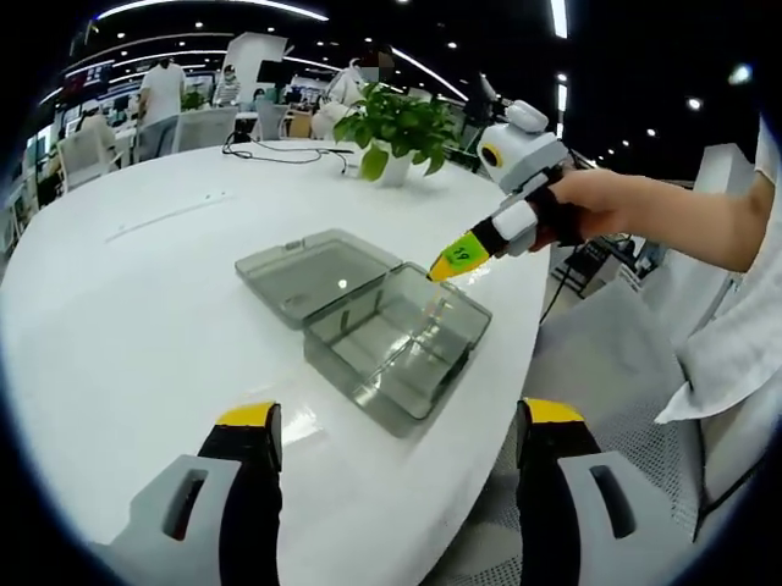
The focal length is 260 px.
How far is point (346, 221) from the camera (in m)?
0.441
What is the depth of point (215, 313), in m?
0.210
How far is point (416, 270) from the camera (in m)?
0.295
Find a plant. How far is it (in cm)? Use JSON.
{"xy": [417, 127], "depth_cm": 55.5}
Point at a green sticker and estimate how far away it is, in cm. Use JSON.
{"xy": [466, 250], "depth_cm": 19.8}
